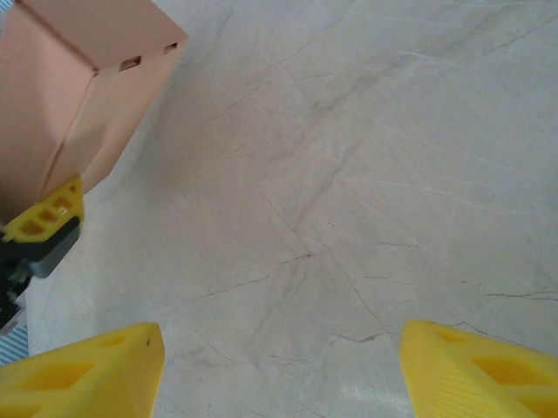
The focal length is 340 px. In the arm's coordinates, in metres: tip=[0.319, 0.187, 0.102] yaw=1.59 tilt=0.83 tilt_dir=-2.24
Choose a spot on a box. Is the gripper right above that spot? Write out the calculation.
Box: pixel (85, 64)
Where the gripper would land: (403, 287)
Gap right in the picture ≈ -0.097 m
Gap up in the picture ≈ 0.102 m
Picture right, in the arm's axes = (cos(yaw), sin(yaw)) = (cos(1.59), sin(1.59)) = (-0.019, 1.000)
Picture up, in the arm's axes = (-sin(yaw), cos(yaw)) = (-1.000, -0.019)
Move = gap right × picture right + gap up × picture up = -0.097 × (-0.019, 1.000) + 0.102 × (-1.000, -0.019) = (-0.100, -0.099) m
Goal = tip + move = (0.319, 0.187) + (-0.100, -0.099) = (0.219, 0.088) m
Distance to move = √((-0.100)² + (-0.099)²) = 0.141 m
Lined up (within 0.02 m)? 0.141 ≥ 0.02, so no
